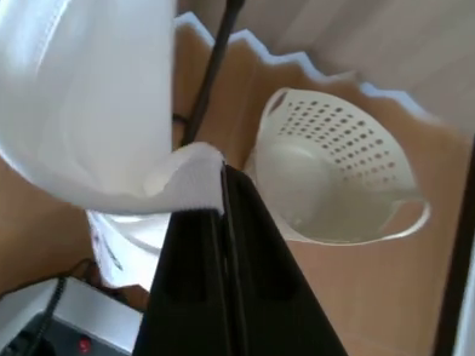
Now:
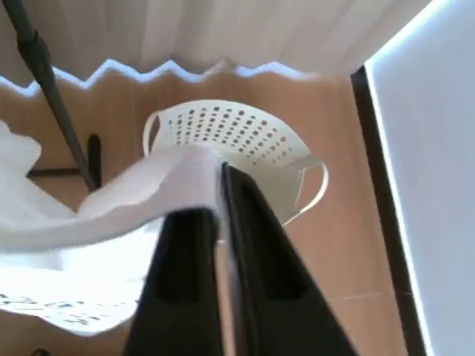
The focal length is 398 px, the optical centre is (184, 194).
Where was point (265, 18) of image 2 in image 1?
[422, 43]
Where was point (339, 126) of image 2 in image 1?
[442, 180]
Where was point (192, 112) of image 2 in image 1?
[314, 103]
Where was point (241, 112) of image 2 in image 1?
[362, 122]
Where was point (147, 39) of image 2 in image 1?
[296, 20]
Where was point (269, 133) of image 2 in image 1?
[378, 154]
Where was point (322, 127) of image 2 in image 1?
[424, 174]
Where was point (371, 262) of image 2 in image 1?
[418, 322]
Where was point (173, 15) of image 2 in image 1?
[334, 6]
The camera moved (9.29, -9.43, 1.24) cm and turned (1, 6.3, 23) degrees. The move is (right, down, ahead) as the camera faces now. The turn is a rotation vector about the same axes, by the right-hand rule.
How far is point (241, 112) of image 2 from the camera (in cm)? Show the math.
Match in image 1: (362, 122)
Lens distortion: small
Corrected for the turn = (362, 122) rotated by (-1, -6.3, -23) degrees = (274, 79)
Shift in x = 274 - 241 = 33 px
Pixels from centre = 274 - 184 = 90 px
Depth = (focal length * move right - pixels from centre * move ahead) / shift = (398 * 9.29 - 90 * 1.24) / 33 = (3697.42 - 111.6) / 33 = 3585.82 / 33 = 108.7 cm
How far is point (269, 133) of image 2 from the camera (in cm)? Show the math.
Match in image 1: (378, 154)
Lens distortion: small
Corrected for the turn = (378, 154) rotated by (-1, -6.3, -23) degrees = (299, 101)
Shift in y = 101 - 133 = -32 px
Pixels from centre = 101 - 194 = -93 px
Depth = (focal length * move down - pixels from centre * move ahead) / shift = (398 * (-9.43) - (-93) * 1.24) / (-32) = (-3753.14 - (-115.32)) / (-32) = -3637.82 / (-32) = 113.7 cm
